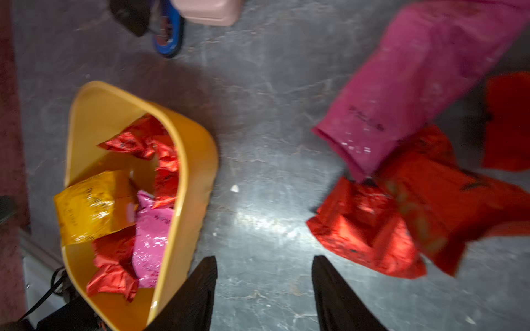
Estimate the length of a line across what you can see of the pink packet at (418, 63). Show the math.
Physical size ≈ 6.0 cm
Edge pixels: (387, 29), (453, 101)
Size in pixels = √((453 - 387)² + (101 - 29)²) = 98 px
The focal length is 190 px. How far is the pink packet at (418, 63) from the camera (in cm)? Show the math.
Distance from the camera = focal length · physical size / size in pixels = 190 · 6.0 / 98 = 11.6 cm
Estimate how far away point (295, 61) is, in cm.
17.1
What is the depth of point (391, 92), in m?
0.119
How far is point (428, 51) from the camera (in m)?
0.110
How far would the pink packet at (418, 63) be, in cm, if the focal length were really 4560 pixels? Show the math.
Distance from the camera = focal length · physical size / size in pixels = 4560 · 6.0 / 98 = 279.2 cm
